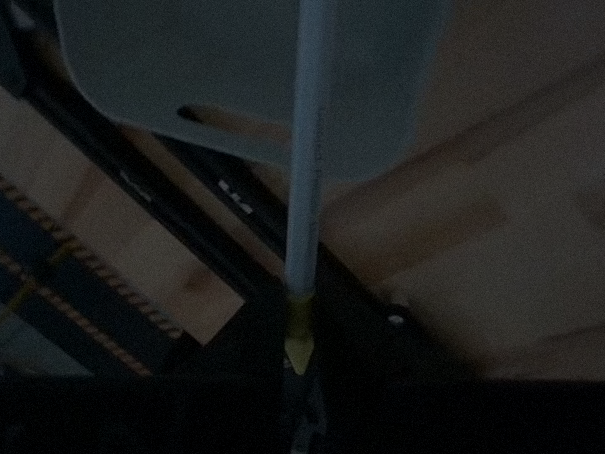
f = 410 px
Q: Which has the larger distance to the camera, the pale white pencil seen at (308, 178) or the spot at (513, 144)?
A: the spot at (513, 144)
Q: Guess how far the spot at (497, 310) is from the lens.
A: 278 mm
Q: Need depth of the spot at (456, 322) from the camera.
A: 293 mm
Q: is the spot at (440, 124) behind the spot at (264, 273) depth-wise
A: nope
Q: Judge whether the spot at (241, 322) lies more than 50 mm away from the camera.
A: yep
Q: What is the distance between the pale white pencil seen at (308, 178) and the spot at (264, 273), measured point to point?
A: 229 mm
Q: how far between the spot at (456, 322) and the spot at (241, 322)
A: 251 mm
